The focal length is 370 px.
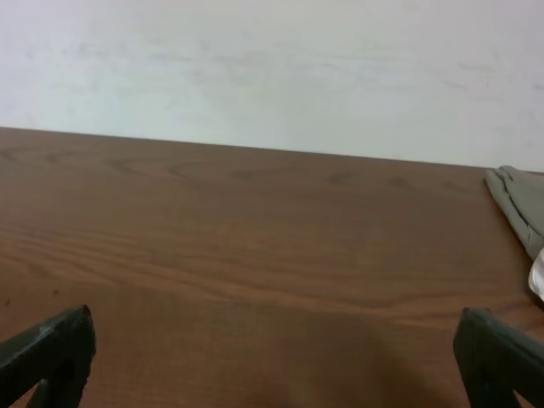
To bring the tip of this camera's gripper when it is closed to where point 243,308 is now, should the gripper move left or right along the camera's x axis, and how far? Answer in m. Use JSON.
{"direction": "left", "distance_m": 0.025}

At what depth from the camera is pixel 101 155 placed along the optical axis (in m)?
0.581

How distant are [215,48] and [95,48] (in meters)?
0.201

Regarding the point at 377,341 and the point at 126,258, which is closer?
the point at 377,341

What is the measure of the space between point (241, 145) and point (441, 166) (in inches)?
12.92

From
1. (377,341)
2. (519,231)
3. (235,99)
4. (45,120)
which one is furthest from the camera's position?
(45,120)

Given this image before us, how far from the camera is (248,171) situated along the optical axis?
55.0 centimetres

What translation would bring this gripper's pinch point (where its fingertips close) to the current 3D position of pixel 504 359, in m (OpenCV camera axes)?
(0.049, -0.002, -0.019)

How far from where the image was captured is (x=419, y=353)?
28.7 cm

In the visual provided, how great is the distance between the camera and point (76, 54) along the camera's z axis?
0.598 metres

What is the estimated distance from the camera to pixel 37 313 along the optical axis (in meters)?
0.308

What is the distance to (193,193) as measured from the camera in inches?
19.23

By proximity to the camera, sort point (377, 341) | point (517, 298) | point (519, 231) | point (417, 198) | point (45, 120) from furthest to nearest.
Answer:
point (45, 120), point (417, 198), point (519, 231), point (517, 298), point (377, 341)

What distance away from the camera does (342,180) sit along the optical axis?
533 mm

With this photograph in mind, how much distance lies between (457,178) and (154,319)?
1.537 ft

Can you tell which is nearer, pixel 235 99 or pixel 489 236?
pixel 489 236

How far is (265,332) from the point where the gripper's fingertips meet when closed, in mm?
217

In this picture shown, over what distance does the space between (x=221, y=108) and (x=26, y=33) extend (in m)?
0.340

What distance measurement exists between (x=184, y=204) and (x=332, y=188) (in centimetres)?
20.2

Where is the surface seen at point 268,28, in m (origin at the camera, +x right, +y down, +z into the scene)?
(-0.006, -0.255, 0.532)

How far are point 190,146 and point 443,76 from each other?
40.7 centimetres

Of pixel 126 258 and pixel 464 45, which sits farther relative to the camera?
pixel 464 45

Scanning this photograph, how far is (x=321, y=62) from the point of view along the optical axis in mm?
544

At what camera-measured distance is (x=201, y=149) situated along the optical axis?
0.615m

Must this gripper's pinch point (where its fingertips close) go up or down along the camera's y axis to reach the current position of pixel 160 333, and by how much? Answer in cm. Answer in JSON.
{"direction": "down", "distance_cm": 7.0}

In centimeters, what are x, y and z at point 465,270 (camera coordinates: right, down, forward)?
(19.8, 6.8, 37.4)

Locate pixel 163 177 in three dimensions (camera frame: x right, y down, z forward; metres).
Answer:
(-0.155, -0.038, 0.527)
